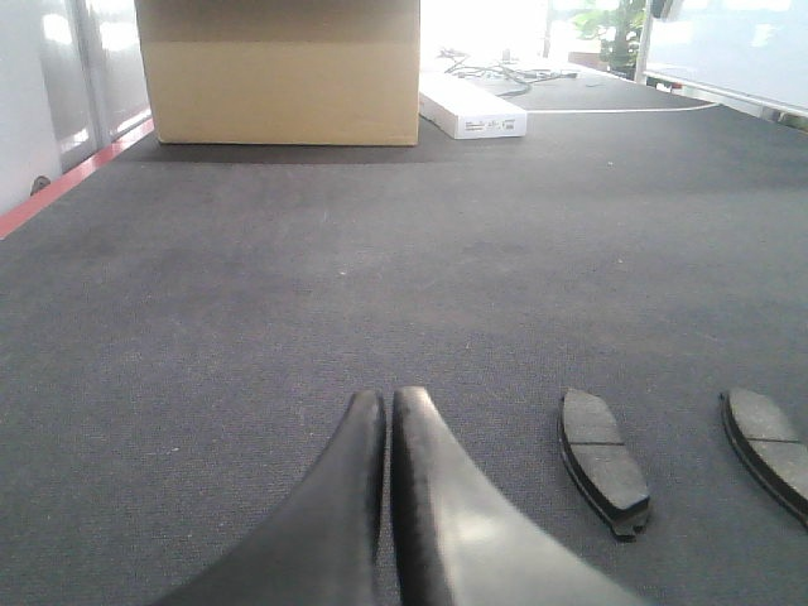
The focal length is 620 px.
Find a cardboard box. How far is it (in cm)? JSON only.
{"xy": [240, 70], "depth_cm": 105.0}
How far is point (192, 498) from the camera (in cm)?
34.0
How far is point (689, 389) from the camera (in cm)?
43.1
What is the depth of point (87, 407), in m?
0.41
